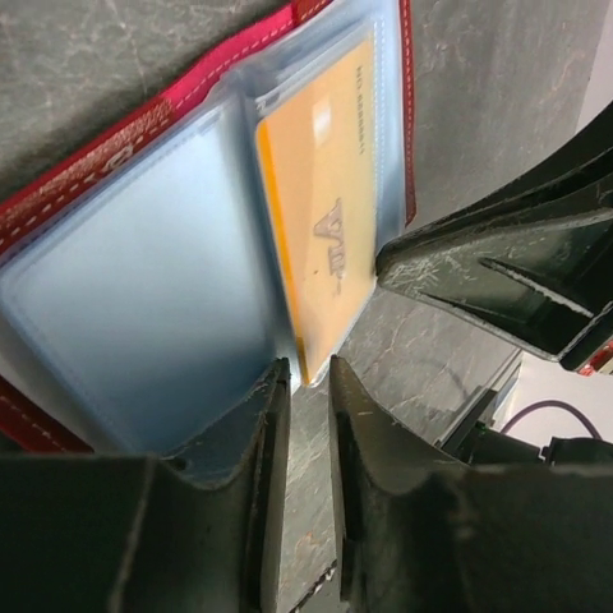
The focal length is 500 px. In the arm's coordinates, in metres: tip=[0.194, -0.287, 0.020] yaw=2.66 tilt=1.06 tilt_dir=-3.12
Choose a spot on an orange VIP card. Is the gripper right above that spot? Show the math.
Orange VIP card: pixel (316, 139)
Going straight down, the gripper lands at: (304, 373)
Gap right in the image: about 0.002 m
Gap up in the image: about 0.068 m
Image right, in the arm's axes = (cos(yaw), sin(yaw)) = (cos(2.66), sin(2.66)) = (-0.886, 0.463)
Image up, in the arm's axes = (-sin(yaw), cos(yaw)) = (-0.463, -0.886)
Move = gap right * image right + gap up * image up = 0.002 * (-0.886, 0.463) + 0.068 * (-0.463, -0.886) = (-0.033, -0.059) m
New position = tip + move = (0.194, -0.287) + (-0.033, -0.059) = (0.161, -0.346) m
Length of the move = sqrt((-0.033)^2 + (-0.059)^2) = 0.068 m
Lined up (within 0.02 m)? 0.068 >= 0.02, so no
